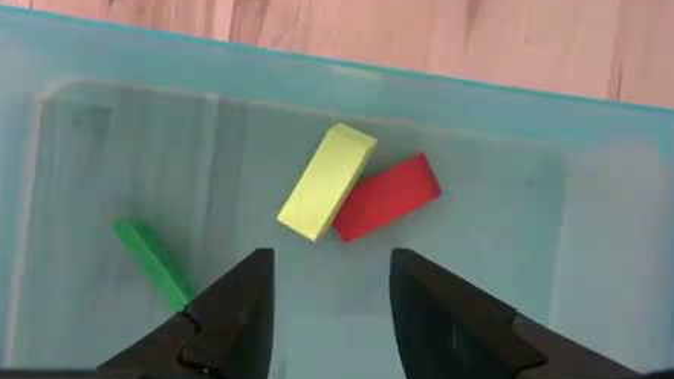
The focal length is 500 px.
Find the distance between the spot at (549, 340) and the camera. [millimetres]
Its depth is about 70mm.
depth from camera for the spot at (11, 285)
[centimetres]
Its depth is about 19.6cm.
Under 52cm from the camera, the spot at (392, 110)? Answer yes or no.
Yes.
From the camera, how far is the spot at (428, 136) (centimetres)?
I'd say 22.8cm.
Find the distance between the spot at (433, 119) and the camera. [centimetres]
It's 22.9cm away.
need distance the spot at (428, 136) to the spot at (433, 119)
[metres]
They're about 0.008m apart.
